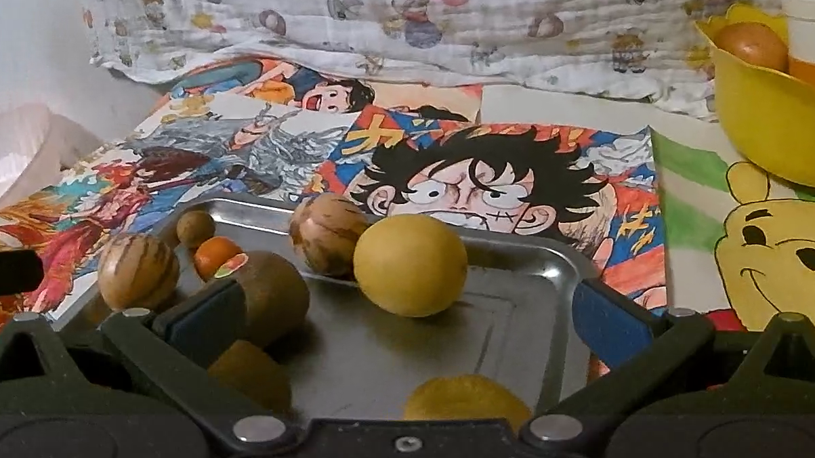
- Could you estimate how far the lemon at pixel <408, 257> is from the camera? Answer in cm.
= 26
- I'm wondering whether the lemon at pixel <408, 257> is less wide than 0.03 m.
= no
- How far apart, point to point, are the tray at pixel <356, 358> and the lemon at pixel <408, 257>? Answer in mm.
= 62
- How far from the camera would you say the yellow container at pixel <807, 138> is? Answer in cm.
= 28
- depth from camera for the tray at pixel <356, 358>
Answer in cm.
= 25
